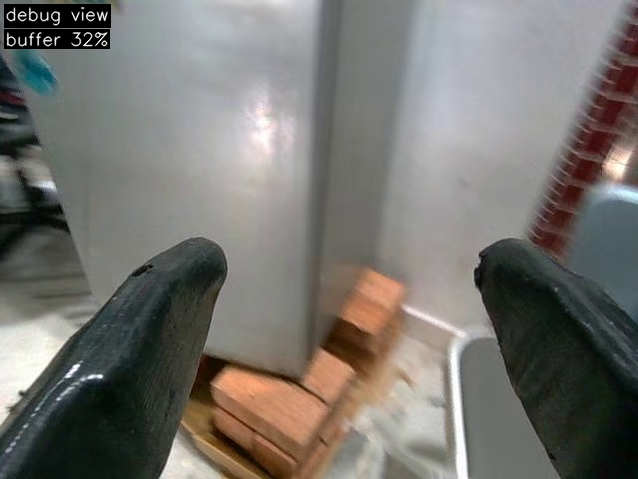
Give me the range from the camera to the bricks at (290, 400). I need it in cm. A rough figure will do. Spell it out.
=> seventy-two centimetres
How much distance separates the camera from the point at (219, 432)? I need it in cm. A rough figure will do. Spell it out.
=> eighty-one centimetres
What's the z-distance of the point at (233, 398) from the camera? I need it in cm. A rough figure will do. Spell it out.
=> seventy-three centimetres
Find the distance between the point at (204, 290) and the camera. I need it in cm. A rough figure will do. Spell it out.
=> nine centimetres
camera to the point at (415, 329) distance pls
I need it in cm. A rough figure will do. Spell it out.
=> one hundred centimetres
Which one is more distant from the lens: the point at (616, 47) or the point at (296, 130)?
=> the point at (616, 47)
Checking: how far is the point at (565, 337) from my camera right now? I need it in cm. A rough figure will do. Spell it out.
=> seven centimetres
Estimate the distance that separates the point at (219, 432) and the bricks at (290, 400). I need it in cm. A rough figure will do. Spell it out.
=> twenty centimetres
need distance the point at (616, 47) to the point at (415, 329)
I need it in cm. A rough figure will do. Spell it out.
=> sixty-eight centimetres
